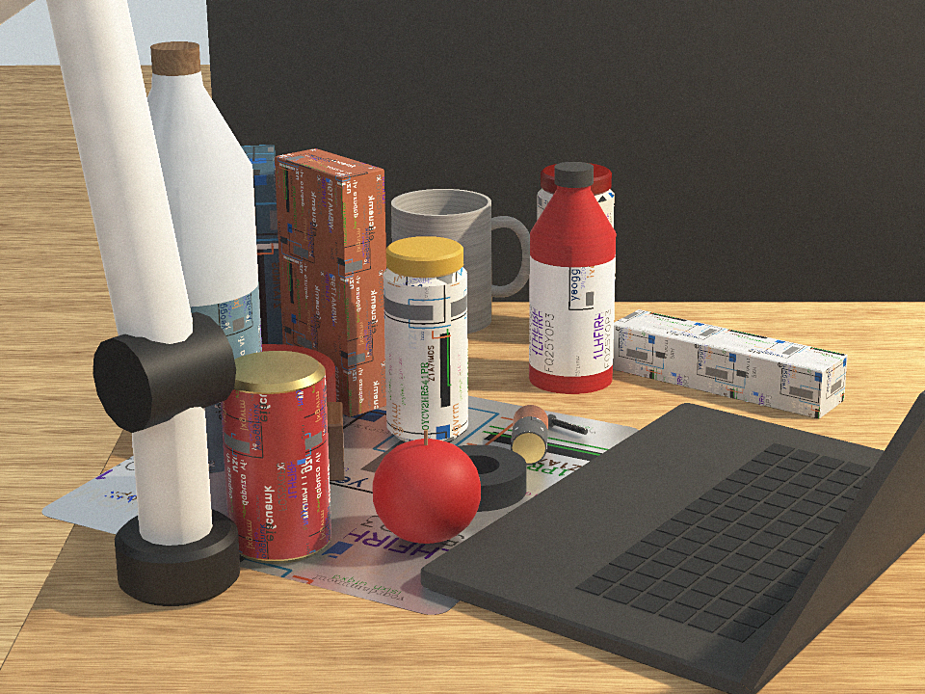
the bottle seen at (571, 288) vs the surface at (168, 343) farther = The bottle seen at (571, 288).
the box seen at (334, 268) depth estimate = 1.28 m.
the surface at (198, 608) to the bottle seen at (571, 288) straight line = 0.43 m.
the laptop seen at (700, 544) compared to the surface at (145, 85), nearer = The laptop seen at (700, 544).
the surface at (846, 243) camera range = 1.81 m.
